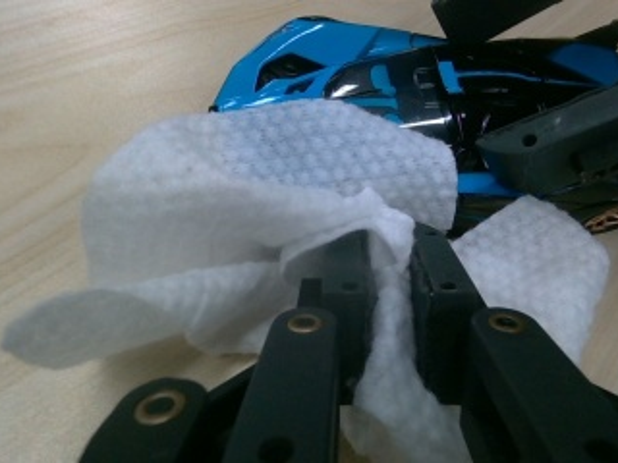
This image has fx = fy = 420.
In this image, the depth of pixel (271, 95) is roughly 117 millimetres.
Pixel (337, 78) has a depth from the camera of 119 millimetres.
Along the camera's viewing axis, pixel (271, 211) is 74 millimetres out.
